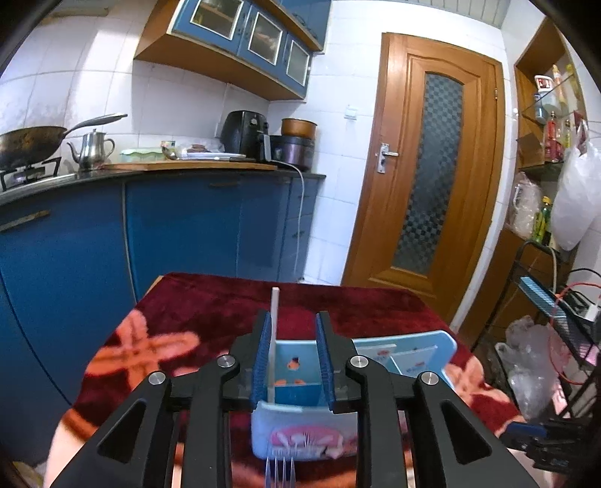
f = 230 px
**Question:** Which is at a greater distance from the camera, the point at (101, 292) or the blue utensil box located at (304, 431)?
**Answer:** The point at (101, 292)

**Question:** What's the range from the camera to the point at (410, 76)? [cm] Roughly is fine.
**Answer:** 94 cm

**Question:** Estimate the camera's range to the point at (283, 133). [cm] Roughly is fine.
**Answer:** 128 cm

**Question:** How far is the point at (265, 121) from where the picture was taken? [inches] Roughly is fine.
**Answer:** 42 in

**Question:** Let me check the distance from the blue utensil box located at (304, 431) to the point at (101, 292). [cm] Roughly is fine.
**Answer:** 60 cm

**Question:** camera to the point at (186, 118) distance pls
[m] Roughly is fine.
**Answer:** 0.96 m

